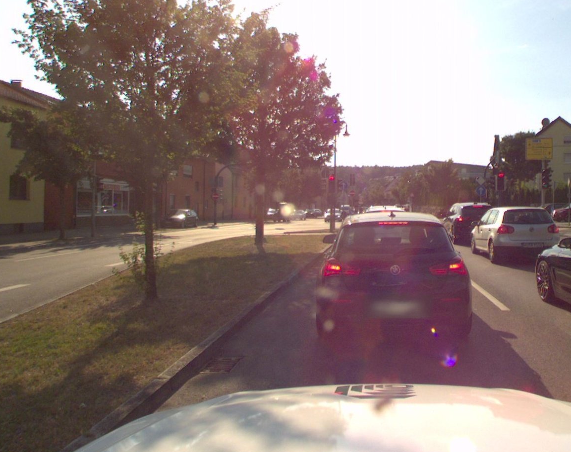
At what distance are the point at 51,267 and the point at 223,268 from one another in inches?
206

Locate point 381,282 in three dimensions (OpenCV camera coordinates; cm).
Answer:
(103, 57, 490)

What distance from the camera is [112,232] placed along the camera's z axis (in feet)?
108

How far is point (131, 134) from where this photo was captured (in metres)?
6.64

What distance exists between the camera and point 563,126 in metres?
61.8

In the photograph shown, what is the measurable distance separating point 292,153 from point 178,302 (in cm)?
1015

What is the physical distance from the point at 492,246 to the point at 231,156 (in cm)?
896

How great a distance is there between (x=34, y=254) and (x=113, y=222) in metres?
20.7

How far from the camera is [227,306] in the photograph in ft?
23.3

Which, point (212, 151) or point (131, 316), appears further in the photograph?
point (212, 151)

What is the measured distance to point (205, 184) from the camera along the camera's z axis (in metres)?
56.0

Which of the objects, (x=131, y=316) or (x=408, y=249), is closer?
(x=408, y=249)

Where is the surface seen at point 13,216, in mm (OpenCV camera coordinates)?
(-14105, -618, 28775)

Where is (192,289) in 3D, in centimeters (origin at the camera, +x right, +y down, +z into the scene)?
(-148, 104, 867)

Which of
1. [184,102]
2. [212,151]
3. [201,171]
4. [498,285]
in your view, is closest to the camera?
[184,102]

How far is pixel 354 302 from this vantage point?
4.96 m

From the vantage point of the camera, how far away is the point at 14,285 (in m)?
10.9

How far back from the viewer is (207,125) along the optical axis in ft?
23.9

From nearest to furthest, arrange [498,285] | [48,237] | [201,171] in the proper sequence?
[498,285] < [48,237] < [201,171]

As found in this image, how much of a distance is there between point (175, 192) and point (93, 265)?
3507 cm

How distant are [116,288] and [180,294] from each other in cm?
163

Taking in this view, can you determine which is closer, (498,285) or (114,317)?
(114,317)

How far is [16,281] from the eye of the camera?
37.3 ft
